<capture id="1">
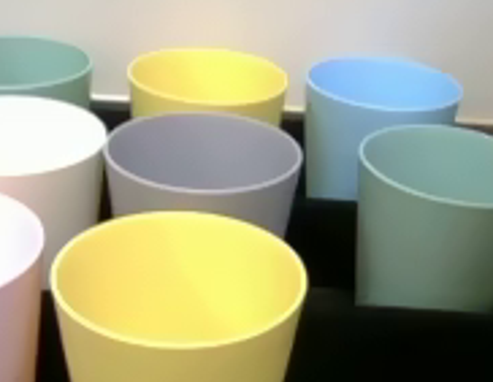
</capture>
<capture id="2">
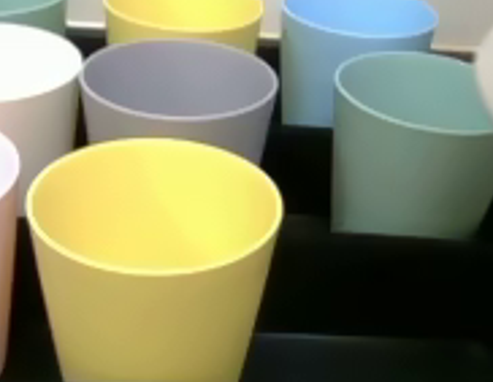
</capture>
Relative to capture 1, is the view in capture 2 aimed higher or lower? Lower.
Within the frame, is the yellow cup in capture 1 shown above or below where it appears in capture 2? Below.
